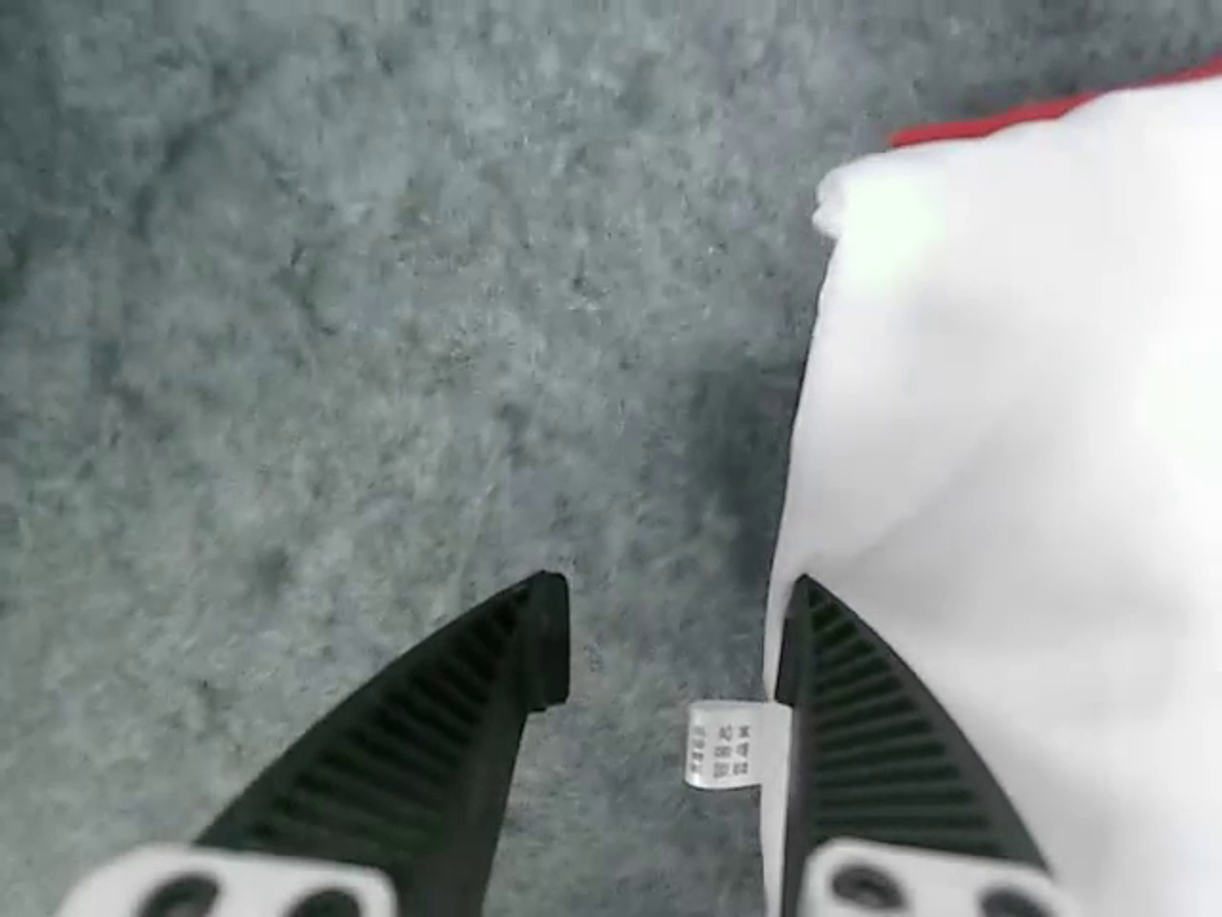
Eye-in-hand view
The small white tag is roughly 1.6 centimeters across.
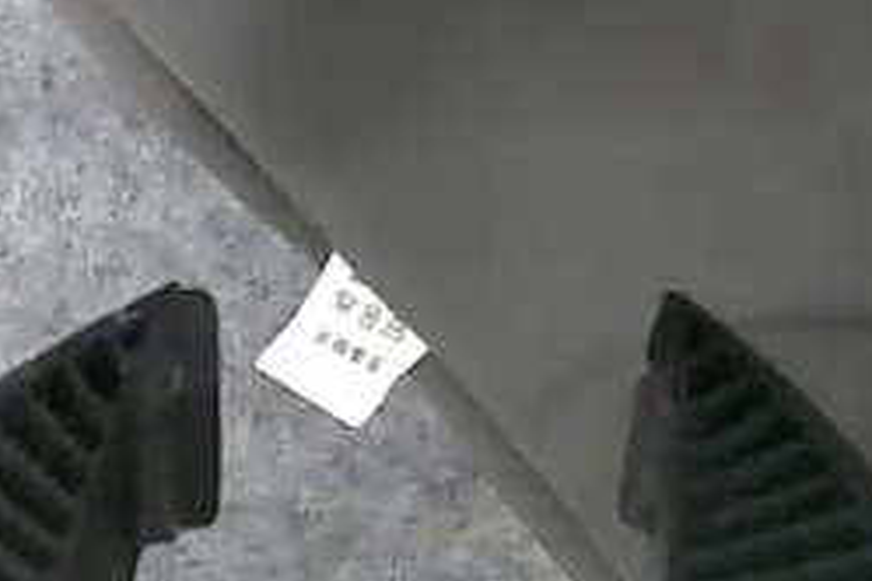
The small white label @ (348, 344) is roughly 1.2 centimeters across.
